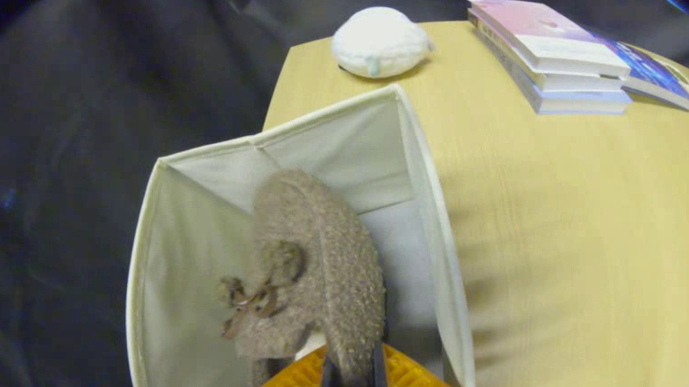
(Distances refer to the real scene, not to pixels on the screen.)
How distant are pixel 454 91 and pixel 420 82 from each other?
58 mm

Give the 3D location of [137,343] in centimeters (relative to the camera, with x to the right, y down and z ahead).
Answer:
(-13.4, 9.8, 12.8)

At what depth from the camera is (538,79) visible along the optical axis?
29.4 centimetres

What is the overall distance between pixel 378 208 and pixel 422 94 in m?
0.23

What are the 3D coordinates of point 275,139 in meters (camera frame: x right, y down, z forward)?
(-0.047, -0.044, 0.198)

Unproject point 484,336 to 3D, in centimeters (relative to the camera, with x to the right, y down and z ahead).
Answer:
(12.8, 14.5, 21.7)

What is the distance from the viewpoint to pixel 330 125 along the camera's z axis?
0.637 feet

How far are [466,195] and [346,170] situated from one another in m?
0.14

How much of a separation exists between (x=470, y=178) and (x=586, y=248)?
0.16m

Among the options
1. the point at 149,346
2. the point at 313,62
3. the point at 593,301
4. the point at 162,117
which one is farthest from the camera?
the point at 313,62

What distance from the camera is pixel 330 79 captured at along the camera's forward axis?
498 mm

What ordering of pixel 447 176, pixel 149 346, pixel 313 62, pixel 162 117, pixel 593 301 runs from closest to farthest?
pixel 149 346
pixel 593 301
pixel 447 176
pixel 162 117
pixel 313 62

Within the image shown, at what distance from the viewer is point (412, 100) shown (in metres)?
0.40

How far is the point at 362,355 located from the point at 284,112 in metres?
0.46

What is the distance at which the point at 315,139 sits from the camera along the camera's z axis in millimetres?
202

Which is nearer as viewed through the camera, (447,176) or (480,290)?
(480,290)

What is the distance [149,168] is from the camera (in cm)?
41.7

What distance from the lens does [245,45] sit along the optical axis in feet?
2.05

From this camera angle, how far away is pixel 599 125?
0.29 metres

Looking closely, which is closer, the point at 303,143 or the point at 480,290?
the point at 303,143

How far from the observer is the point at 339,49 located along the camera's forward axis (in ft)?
1.37

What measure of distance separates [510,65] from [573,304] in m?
0.39
